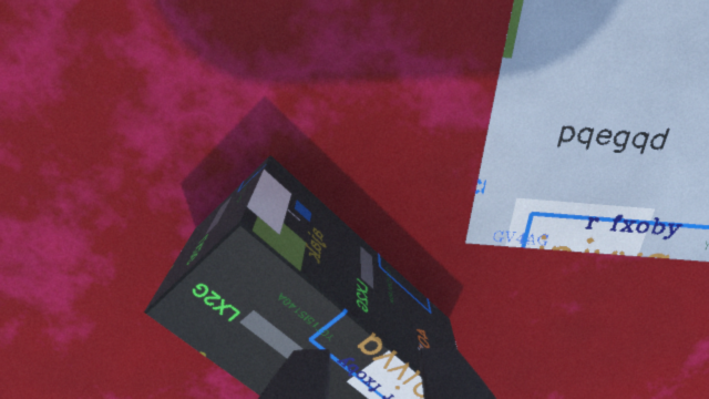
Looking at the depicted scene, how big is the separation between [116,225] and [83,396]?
0.093 meters

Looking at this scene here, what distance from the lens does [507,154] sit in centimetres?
18.1

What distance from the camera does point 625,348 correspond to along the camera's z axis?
217 mm

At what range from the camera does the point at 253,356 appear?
153mm

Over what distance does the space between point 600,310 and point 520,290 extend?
3.6 cm

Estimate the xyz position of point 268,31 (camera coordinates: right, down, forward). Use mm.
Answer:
(-28, -54, 164)

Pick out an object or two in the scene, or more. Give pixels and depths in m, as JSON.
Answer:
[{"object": "box", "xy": [296, 294], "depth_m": 0.144}]

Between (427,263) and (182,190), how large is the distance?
0.317ft

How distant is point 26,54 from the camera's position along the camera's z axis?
0.550ft

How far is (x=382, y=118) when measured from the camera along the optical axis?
0.176m

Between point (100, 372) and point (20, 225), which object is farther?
point (100, 372)

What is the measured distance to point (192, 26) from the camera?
0.164 meters

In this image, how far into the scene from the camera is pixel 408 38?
6.48 inches

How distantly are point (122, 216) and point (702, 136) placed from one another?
211 millimetres

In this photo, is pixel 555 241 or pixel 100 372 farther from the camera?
pixel 100 372

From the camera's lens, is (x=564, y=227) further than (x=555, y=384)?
No

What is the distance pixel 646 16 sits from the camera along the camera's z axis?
0.529ft

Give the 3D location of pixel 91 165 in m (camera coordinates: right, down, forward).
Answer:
(-0.095, -0.012, 0.184)
